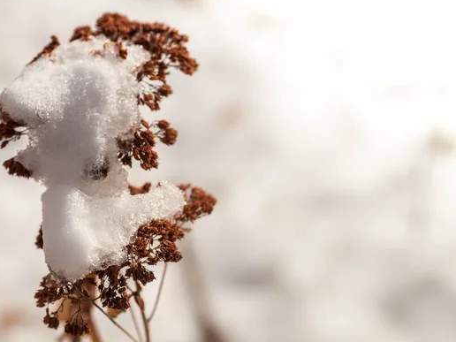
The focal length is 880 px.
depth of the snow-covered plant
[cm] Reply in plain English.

The snow-covered plant appears at a camera distance of 25.8 cm.

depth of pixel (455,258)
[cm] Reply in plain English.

Pixel (455,258) appears at a camera distance of 38.8 cm.

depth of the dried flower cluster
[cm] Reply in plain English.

The dried flower cluster appears at a camera distance of 26.0 cm.

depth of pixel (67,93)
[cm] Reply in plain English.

Pixel (67,93) appears at a camera distance of 26.4 cm.

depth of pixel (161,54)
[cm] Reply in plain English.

Pixel (161,54) appears at a camera distance of 27.2 cm.

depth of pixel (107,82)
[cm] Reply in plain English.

Pixel (107,82) appears at a camera distance of 26.3 cm.

